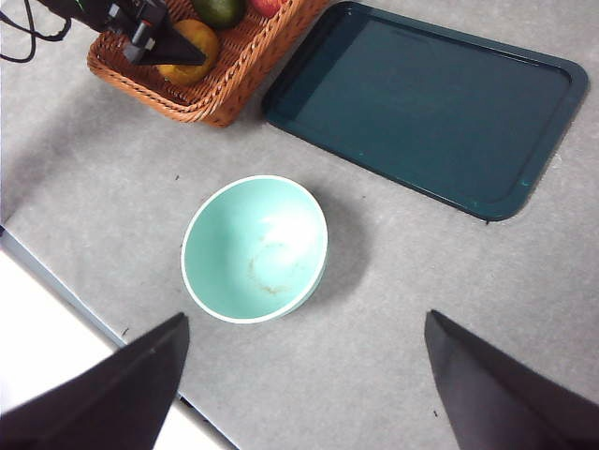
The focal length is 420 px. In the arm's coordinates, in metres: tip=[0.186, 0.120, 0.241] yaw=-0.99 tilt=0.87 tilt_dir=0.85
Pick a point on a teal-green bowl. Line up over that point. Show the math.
Teal-green bowl: at (256, 241)
Going straight down, the gripper lands at: (394, 391)
Gap right in the picture ~ -0.111 m
Gap up in the picture ~ 0.127 m
Picture right, in the arm's axes = (cos(yaw), sin(yaw)) = (cos(-0.99), sin(-0.99)) = (0.549, -0.836)
Picture up, in the arm's axes = (-sin(yaw), cos(yaw)) = (0.836, 0.549)
Move = gap right * picture right + gap up * picture up = -0.111 * (0.549, -0.836) + 0.127 * (0.836, 0.549) = (0.045, 0.163) m
New position = tip + move = (0.186, 0.120) + (0.045, 0.163) = (0.231, 0.283) m
Length of the move = sqrt(0.045**2 + 0.163**2) = 0.169 m
Already lined up (within 0.02 m)? 0.169 >= 0.02, so no
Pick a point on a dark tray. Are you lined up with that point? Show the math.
Dark tray: at (459, 116)
Going straight down, the gripper lands at: (394, 391)
Gap right in the picture ~ 0.077 m
Gap up in the picture ~ 0.227 m
Picture right, in the arm's axes = (cos(yaw), sin(yaw)) = (cos(-0.99), sin(-0.99)) = (0.549, -0.836)
Picture up, in the arm's axes = (-sin(yaw), cos(yaw)) = (0.836, 0.549)
Move = gap right * picture right + gap up * picture up = 0.077 * (0.549, -0.836) + 0.227 * (0.836, 0.549) = (0.232, 0.060) m
New position = tip + move = (0.186, 0.120) + (0.232, 0.060) = (0.418, 0.180) m
Length of the move = sqrt(0.232**2 + 0.060**2) = 0.240 m
Lined up (within 0.02 m)? 0.240 >= 0.02, so no
